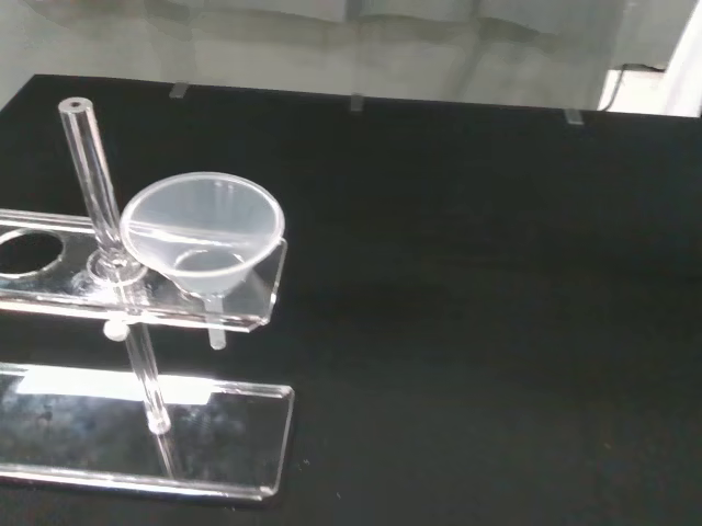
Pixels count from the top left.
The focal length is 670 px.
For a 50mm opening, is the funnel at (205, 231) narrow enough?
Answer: no
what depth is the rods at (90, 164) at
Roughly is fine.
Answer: 371mm
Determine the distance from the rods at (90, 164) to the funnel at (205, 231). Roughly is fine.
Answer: 76mm
